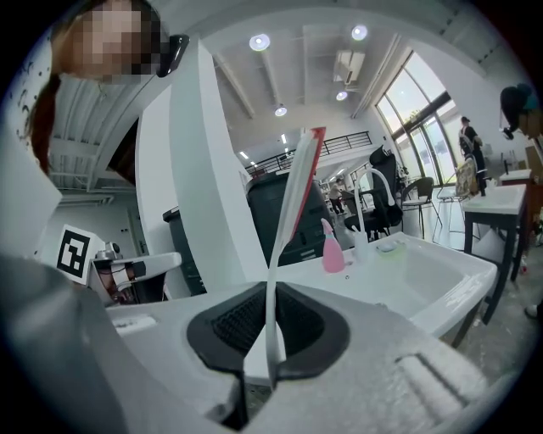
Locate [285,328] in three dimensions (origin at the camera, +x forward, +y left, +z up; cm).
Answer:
(8.3, -1.0, -9.0)

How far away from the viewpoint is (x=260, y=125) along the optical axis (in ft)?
17.41

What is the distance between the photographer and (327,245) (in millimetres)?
461

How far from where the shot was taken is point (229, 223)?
0.42 meters

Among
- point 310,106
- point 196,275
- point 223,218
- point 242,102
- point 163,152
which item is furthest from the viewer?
point 310,106

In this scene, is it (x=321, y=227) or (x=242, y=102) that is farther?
(x=242, y=102)

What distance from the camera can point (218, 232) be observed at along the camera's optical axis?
42.0 cm

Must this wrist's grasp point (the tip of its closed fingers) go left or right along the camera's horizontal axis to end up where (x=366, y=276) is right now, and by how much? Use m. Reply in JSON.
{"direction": "right", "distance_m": 0.319}

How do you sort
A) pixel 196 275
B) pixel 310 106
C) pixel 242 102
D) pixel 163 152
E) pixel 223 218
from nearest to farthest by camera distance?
pixel 223 218, pixel 196 275, pixel 163 152, pixel 242 102, pixel 310 106

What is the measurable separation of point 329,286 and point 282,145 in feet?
23.17

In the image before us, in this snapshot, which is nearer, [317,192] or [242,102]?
[317,192]

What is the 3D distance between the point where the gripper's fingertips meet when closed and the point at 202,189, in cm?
42.2

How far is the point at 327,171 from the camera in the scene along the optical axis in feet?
20.09

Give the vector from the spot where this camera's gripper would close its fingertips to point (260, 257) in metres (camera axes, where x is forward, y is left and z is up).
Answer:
(0.491, 0.049, -0.143)

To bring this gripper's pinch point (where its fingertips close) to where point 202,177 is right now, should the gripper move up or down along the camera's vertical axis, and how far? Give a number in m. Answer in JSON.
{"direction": "up", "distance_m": 0.193}

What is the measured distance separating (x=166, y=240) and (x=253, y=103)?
6.02m

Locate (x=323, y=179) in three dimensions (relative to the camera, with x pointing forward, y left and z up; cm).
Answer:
(644.2, -273.7, 199.9)

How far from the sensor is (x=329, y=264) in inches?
17.92

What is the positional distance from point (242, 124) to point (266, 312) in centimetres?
684.5

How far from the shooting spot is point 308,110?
4927 millimetres

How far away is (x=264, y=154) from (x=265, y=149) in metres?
0.32

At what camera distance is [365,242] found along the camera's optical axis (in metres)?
0.44

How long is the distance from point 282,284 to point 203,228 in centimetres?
41.9

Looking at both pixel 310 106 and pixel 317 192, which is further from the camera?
pixel 310 106

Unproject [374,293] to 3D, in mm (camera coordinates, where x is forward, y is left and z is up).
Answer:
(259, -275, -209)

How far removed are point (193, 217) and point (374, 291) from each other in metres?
0.63

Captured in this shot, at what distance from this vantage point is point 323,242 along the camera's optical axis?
0.85 metres
